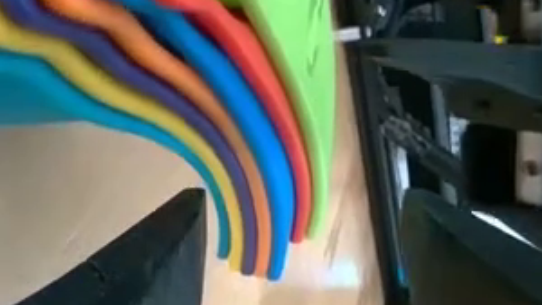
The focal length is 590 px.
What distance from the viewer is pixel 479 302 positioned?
0.258ft

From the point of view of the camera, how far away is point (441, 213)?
0.310ft

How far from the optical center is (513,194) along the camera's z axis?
0.244 meters

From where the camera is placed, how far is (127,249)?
7.8cm

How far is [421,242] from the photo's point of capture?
0.096 meters

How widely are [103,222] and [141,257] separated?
0.075m

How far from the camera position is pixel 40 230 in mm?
125

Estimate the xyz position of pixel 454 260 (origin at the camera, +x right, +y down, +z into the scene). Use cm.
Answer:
(2.6, 1.5, 8.6)

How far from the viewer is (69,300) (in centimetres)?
6.5

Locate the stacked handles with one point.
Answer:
(242, 237)

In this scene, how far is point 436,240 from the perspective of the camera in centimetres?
9.1

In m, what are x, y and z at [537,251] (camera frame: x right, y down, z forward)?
(0.036, 0.013, 0.082)
